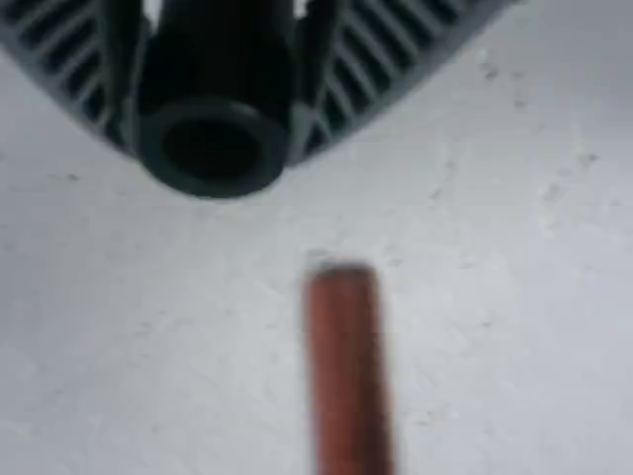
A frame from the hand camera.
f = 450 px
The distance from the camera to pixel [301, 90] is 3.2 in.
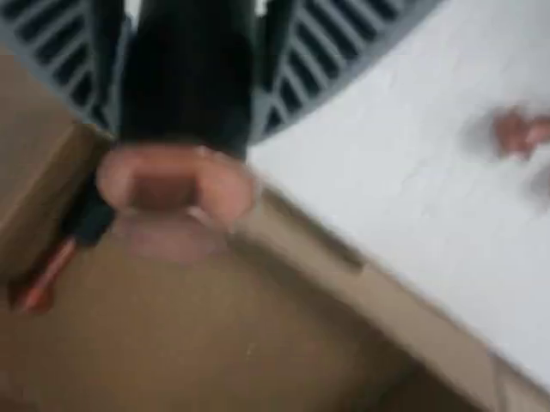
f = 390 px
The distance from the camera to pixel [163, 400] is 9.8 in.
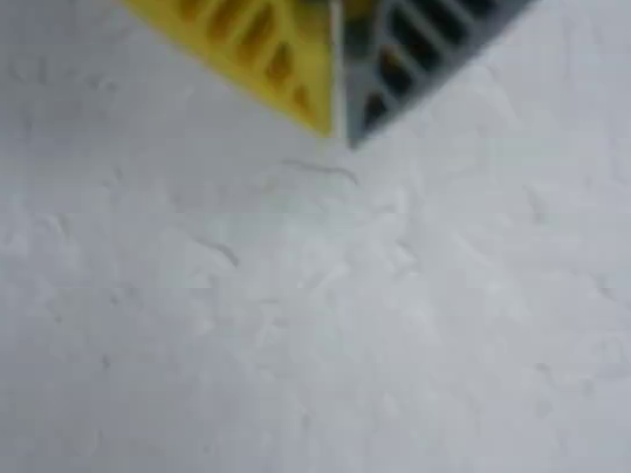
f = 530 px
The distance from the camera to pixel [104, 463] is 6.2 in.
